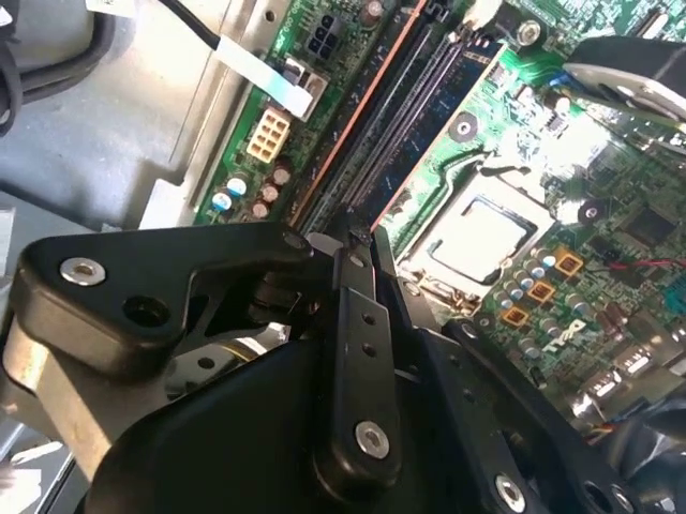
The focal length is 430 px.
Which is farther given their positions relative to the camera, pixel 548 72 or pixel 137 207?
pixel 137 207

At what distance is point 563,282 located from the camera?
21.3cm

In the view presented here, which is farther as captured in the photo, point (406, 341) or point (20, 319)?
point (406, 341)

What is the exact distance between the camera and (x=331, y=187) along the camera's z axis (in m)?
0.17

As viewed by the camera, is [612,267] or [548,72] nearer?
[548,72]

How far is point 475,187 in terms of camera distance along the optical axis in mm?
182

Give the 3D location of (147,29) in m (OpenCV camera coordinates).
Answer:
(-0.078, -0.091, 0.168)

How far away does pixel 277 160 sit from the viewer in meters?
0.17

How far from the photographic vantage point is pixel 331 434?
2.43 inches

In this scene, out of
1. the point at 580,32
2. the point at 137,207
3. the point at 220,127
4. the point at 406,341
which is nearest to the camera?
the point at 406,341

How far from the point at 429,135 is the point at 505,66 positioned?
0.04m

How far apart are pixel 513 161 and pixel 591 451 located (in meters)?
0.13

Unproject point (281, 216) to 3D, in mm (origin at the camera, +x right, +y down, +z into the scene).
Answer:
(-26, -17, 180)

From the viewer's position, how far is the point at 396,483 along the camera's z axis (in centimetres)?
6.4

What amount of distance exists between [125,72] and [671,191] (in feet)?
0.80

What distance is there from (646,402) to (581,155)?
0.12m

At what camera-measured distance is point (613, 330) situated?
0.755 ft

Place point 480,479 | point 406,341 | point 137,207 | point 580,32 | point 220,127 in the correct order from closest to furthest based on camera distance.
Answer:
point 480,479
point 406,341
point 580,32
point 220,127
point 137,207

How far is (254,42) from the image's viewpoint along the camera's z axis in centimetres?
16.5

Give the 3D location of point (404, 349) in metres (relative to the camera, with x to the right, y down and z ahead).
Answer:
(0.015, 0.022, 0.102)

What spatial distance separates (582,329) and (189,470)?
9.17 inches

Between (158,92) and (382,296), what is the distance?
0.13 meters

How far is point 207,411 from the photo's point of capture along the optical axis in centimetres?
6.2
